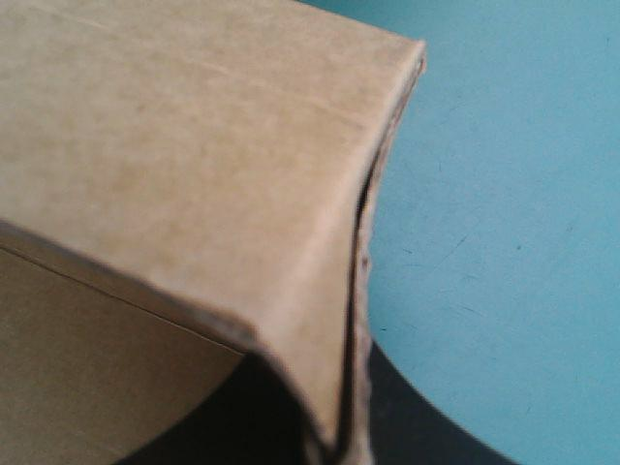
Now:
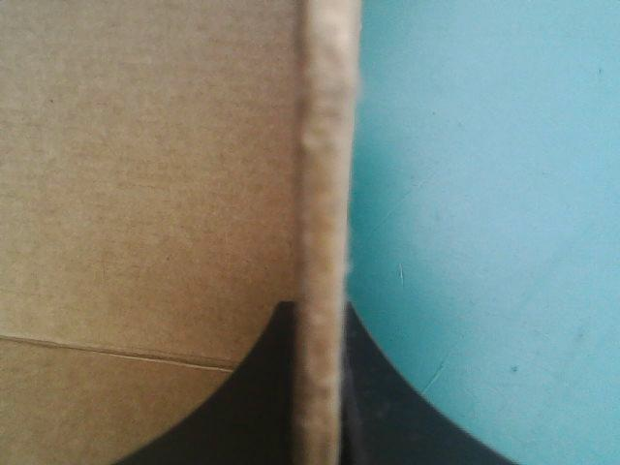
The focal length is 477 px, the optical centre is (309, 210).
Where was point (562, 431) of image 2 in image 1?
[548, 296]
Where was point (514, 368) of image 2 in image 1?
[518, 247]
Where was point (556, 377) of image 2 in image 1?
[549, 256]
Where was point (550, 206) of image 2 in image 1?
[561, 131]
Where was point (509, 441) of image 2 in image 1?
[507, 300]
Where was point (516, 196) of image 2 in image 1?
[536, 120]
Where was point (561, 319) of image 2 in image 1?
[558, 214]
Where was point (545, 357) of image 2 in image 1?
[543, 241]
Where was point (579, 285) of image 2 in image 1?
[574, 191]
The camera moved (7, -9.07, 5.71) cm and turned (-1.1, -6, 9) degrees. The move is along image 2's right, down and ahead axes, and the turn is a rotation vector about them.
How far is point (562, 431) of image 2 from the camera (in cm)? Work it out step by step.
In image 1: (548, 296)
Lens distortion: small
With the camera's turn undone = (548, 296) rotated by (1.1, 6, -9) degrees = (624, 247)
Parallax in y = 247 - 431 = -184 px
Pixels from centre = 247 - 210 = 37 px
Depth = (focal length * move down - pixels from centre * move ahead) / parallax = (477 * (-9.07) - 37 * 5.71) / (-184) = (-4326.39 - 211.27) / (-184) = -4537.66 / (-184) = 24.7 cm
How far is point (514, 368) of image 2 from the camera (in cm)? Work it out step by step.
In image 1: (518, 247)
Lens distortion: small
With the camera's turn undone = (518, 247) rotated by (1.1, 6, -9) degrees = (583, 201)
Parallax in y = 201 - 368 = -167 px
Pixels from centre = 201 - 210 = -9 px
Depth = (focal length * move down - pixels from centre * move ahead) / parallax = (477 * (-9.07) - (-9) * 5.71) / (-167) = (-4326.39 - (-51.39)) / (-167) = -4275 / (-167) = 25.6 cm
